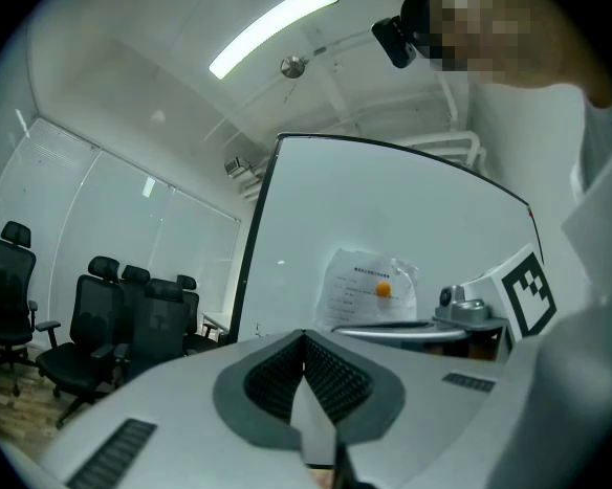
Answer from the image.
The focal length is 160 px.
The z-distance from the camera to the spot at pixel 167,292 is 42.9 inches.
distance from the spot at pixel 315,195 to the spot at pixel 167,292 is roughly 60.9 inches
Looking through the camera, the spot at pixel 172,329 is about 40.5 inches away.
